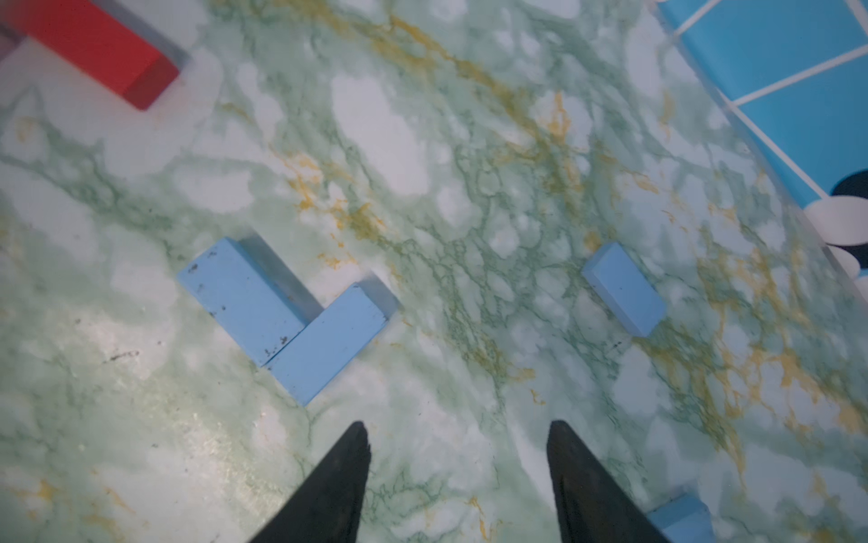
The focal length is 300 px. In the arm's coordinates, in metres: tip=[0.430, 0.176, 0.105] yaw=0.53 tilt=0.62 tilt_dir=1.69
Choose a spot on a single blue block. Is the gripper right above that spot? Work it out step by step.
Single blue block: at (624, 288)
Where the gripper would land: (409, 369)
Error right in the image ≈ 0.148 m
Error up in the image ≈ 0.049 m
Image right, in the arm's axes = (cos(yaw), sin(yaw)) = (cos(0.53), sin(0.53)) = (0.863, 0.506)
Image up, in the arm's axes = (-sin(yaw), cos(yaw)) = (-0.506, 0.863)
Move = error right × image right + error up × image up = 0.148 × (0.863, 0.506) + 0.049 × (-0.506, 0.863) = (0.103, 0.117) m
Goal = tip + move = (0.430, 0.176) + (0.103, 0.117) = (0.533, 0.293) m
Length of the move = √(0.103² + 0.117²) = 0.156 m
Lined up (within 0.02 m)? 0.156 ≥ 0.02, so no
